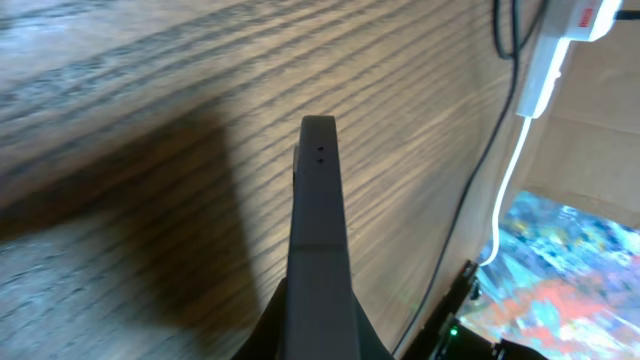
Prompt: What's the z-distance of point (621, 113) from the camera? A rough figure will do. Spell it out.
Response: Twenty-seven inches

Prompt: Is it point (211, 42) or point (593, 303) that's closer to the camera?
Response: Point (211, 42)

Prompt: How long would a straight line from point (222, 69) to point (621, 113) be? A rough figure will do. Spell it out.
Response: Thirty-five inches

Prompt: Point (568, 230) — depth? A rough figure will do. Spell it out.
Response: Thirty-four inches

